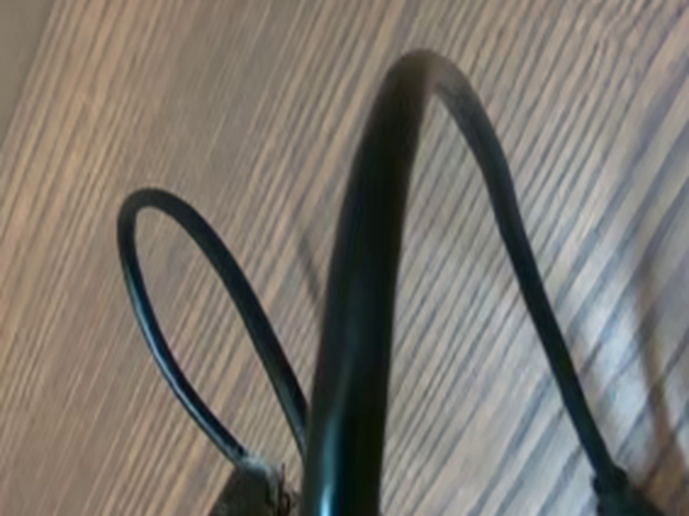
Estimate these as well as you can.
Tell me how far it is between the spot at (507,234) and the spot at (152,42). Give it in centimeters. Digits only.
16.1
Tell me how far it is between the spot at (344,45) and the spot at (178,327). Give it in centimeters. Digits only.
11.7
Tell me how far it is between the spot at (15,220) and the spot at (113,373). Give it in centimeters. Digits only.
8.9
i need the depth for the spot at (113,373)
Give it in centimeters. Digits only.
30.5
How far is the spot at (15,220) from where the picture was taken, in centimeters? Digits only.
34.0
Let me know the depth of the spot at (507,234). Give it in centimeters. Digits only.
22.4
